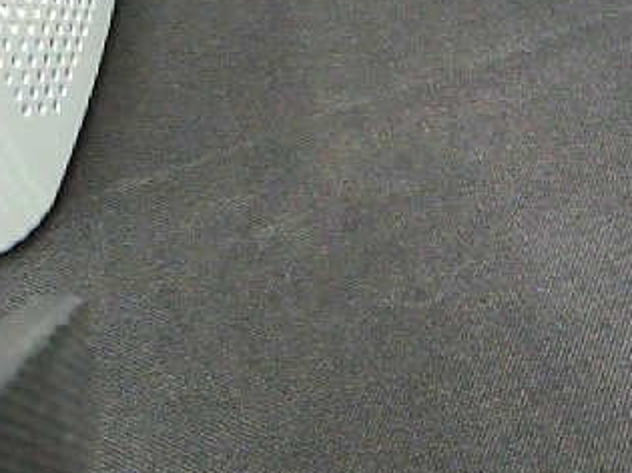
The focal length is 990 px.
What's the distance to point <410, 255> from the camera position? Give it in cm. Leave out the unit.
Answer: 42.8
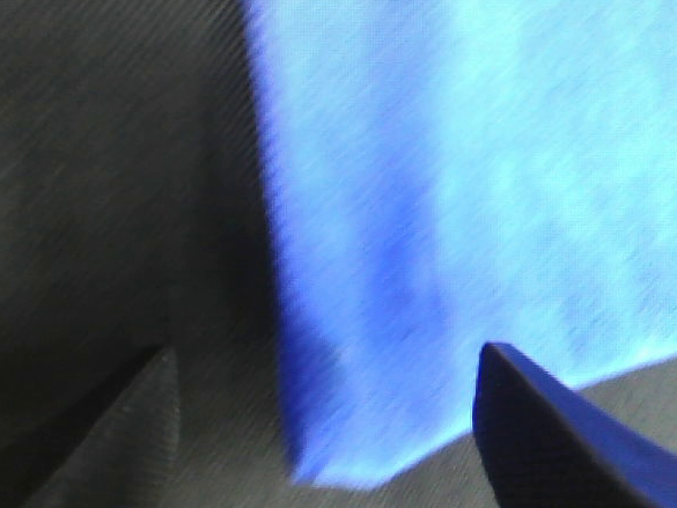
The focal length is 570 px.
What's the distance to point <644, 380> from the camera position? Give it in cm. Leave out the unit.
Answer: 20.3
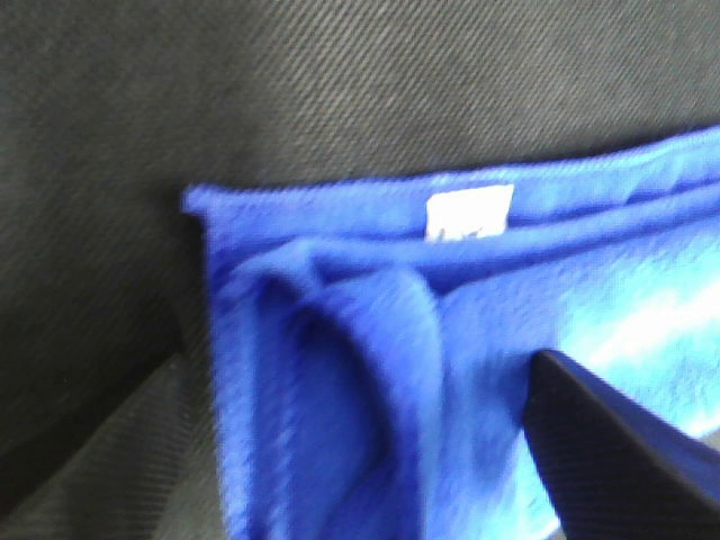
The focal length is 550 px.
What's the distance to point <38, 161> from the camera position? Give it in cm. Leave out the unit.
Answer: 10.2
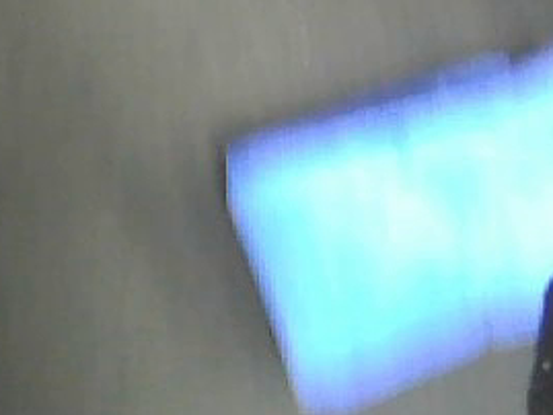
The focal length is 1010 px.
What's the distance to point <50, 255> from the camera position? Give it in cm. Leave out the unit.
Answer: 42.5
